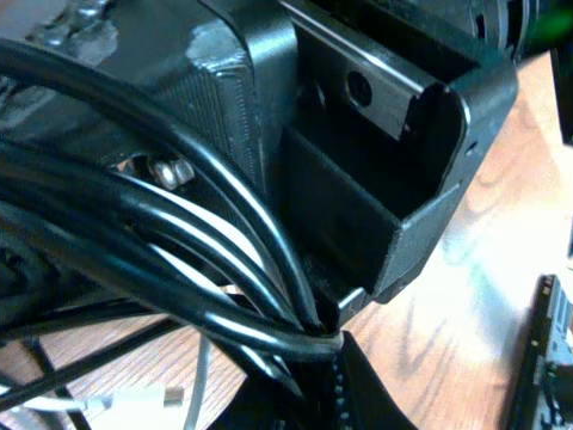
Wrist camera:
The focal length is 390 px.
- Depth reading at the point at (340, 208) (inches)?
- 3.2 inches.
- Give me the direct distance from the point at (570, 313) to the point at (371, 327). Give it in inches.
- 16.8 inches.
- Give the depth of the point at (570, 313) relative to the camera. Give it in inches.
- 21.5 inches.
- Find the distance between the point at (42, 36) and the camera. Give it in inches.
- 2.6 inches.
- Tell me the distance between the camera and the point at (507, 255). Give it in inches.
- 20.6 inches.
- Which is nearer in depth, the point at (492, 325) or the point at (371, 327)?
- The point at (371, 327).
